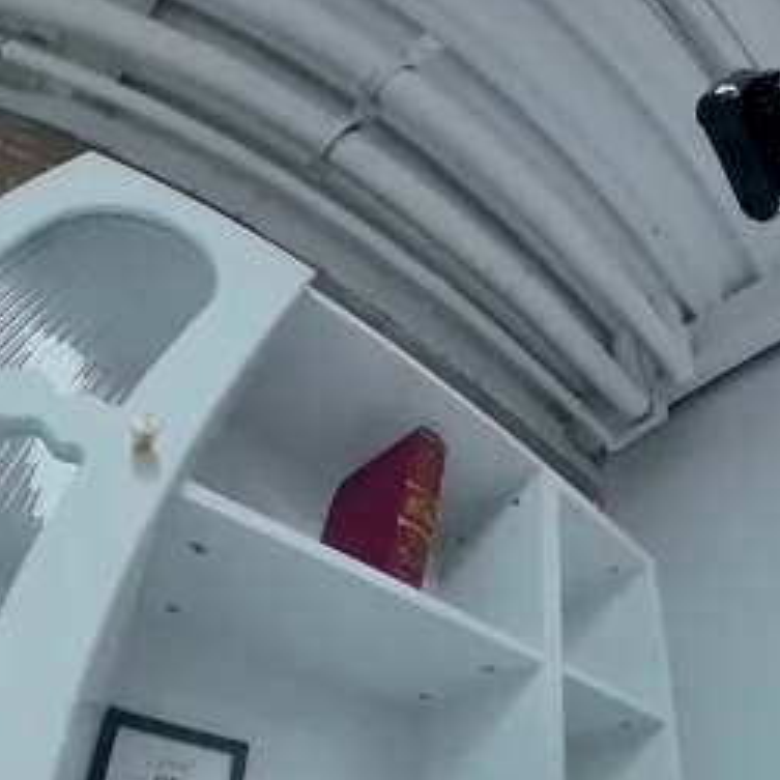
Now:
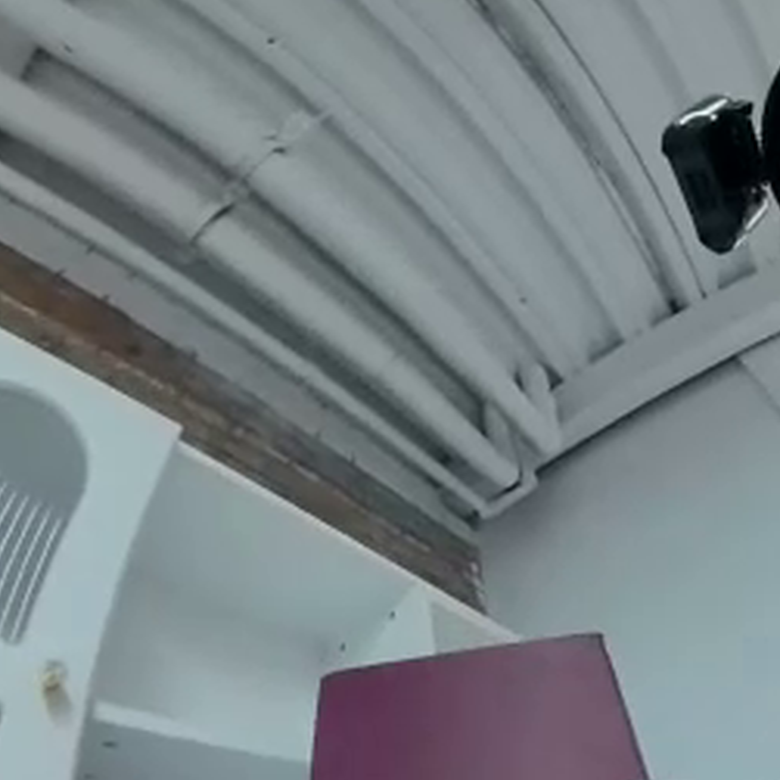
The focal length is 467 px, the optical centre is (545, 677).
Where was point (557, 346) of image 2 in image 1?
[690, 280]
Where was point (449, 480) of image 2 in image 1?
[577, 408]
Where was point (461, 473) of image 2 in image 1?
[590, 402]
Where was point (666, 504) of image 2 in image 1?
out of view
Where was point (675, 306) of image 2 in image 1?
out of view
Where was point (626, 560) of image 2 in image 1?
[762, 497]
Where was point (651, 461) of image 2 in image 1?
out of view
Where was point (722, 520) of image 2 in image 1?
out of view
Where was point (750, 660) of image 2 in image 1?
out of view
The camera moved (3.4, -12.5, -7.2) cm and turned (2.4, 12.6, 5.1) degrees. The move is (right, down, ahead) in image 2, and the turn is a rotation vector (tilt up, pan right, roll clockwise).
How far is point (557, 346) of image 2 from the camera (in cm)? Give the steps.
In image 1: (690, 280)
Lens distortion: too large to triangulate
Estimated depth: about 135.2 cm
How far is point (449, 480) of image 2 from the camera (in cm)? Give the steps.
In image 1: (577, 408)
Lens distortion: too large to triangulate
Estimated depth: about 129.8 cm
